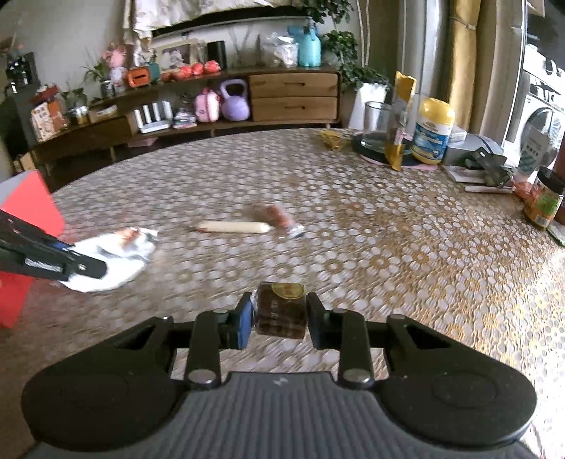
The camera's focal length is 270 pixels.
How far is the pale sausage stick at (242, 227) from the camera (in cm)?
31.2
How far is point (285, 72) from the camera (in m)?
1.28
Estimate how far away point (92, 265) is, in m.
0.22
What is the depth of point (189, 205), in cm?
33.9
